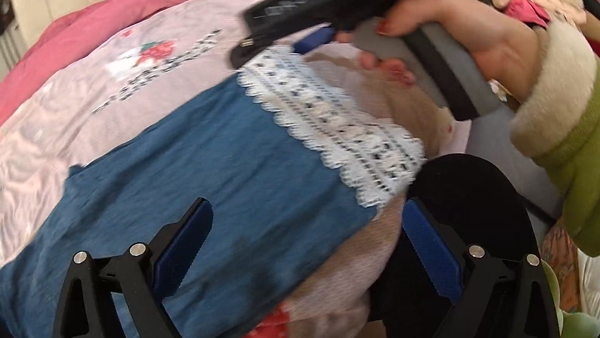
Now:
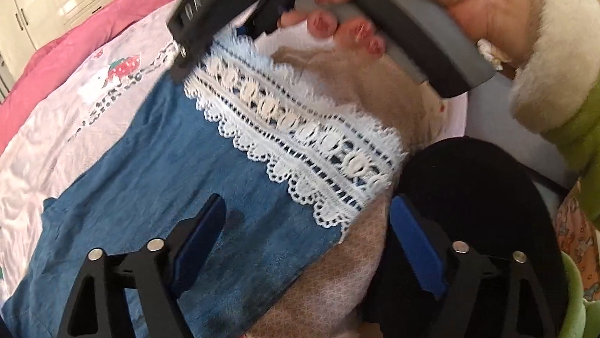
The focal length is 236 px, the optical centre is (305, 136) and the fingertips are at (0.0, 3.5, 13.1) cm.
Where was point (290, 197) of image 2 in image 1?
[340, 181]
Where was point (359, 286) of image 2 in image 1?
[380, 263]
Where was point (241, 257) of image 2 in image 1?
[295, 227]
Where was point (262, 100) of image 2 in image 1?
[317, 104]
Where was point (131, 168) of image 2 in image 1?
[182, 145]
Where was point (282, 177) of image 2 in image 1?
[335, 165]
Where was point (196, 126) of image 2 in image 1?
[255, 114]
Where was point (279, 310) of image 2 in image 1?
[317, 278]
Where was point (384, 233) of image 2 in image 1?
[400, 224]
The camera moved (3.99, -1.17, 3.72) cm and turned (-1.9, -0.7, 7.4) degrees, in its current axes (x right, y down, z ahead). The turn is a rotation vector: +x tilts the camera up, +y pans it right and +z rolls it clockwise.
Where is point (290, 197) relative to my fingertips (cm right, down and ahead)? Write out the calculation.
Same point in image 1: (340, 181)
Lens distortion: small
Without the rotation = (340, 181) rotated by (1.9, 0.7, -7.4) degrees = (348, 168)
Shift in x = 348 - 290 = 58 px
Pixels from centre = 348 - 305 = 43 px
Depth = (focal length × move right - pixels from centre × move ahead) / shift = (236 × 3.99 - 43 × 3.72) / 58 = (941.64 - 159.96) / 58 = 781.68 / 58 = 13.5 cm
Right of the camera = (x - centre x) × depth / focal length = (290 - 305) × 13.5 / 236 = -0.9 cm
Down from the camera = (y - centre y) × depth / focal length = (197 - 136) × 13.5 / 236 = 3.5 cm
Offset = (right, down, depth) - fingertips = (-0.9, 3.5, 13.5) - (0.0, 3.5, 13.1) = (-0.9, 0.0, 0.4) cm
Would the fingertips close on that exact spot? yes
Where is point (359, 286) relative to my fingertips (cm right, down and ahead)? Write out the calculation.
Same point in image 1: (380, 263)
Lens distortion: too large to triangulate
Depth by eye ≈ 12.7 cm
Right of the camera ≈ 3.4 cm
Down from the camera ≈ 9.7 cm
Offset = (right, down, depth) - fingertips = (3.4, 9.7, 12.7) - (0.0, 3.5, 13.1) = (3.4, 6.2, -0.4) cm
Would the fingertips close on that exact spot? no
